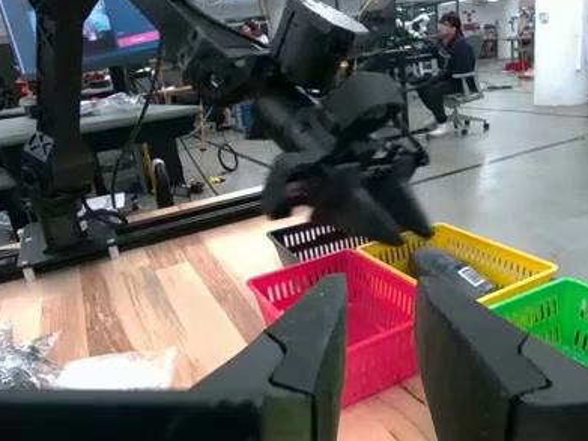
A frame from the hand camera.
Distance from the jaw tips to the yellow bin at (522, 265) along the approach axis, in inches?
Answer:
11.7 inches or so.
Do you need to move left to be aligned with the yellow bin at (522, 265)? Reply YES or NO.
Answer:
NO
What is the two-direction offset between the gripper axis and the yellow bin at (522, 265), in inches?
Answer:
The gripper should go 6.2 inches to the right and 5.8 inches down.
